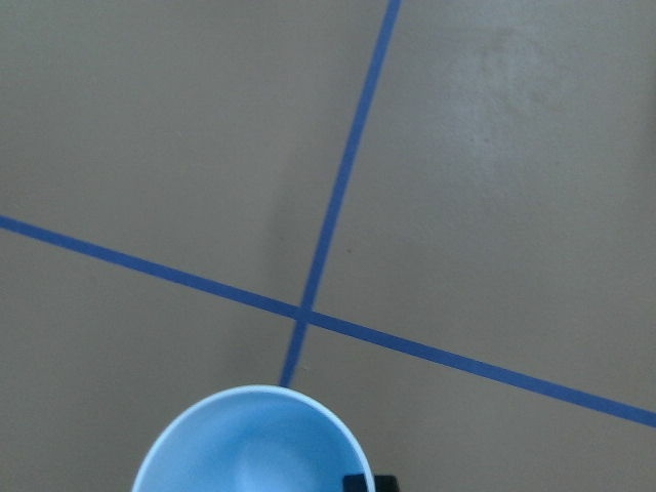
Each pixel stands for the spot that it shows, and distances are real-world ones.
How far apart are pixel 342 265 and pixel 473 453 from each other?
0.535 feet

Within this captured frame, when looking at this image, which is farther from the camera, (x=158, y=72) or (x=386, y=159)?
(x=158, y=72)

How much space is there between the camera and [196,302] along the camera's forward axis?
14.45 inches

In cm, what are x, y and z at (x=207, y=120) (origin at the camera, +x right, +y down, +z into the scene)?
(-9.8, -10.1, 38.5)

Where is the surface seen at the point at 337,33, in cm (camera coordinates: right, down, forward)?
(0.8, -17.2, 38.4)

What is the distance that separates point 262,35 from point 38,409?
0.348m

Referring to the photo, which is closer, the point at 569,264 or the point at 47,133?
the point at 569,264

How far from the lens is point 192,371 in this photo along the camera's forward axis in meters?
0.361

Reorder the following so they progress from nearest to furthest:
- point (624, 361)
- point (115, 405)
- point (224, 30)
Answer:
point (624, 361) → point (115, 405) → point (224, 30)

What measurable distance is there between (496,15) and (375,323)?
0.261 m

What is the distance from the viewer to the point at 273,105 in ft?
1.252

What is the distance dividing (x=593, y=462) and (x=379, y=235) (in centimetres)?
21.8

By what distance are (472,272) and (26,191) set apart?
0.366 meters

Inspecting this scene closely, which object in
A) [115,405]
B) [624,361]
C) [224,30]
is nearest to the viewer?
[624,361]

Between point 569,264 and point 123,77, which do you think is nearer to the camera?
point 569,264

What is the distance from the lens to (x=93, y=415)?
363 millimetres

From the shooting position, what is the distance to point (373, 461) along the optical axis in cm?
34.2

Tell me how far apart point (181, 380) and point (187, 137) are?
192 millimetres

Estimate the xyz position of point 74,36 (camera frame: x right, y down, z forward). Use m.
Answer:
(-0.218, -0.178, 0.404)

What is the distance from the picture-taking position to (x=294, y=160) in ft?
1.228

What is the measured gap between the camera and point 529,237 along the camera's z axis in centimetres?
35.1

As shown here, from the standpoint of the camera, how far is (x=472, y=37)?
0.374 m

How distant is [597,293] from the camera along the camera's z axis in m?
0.342
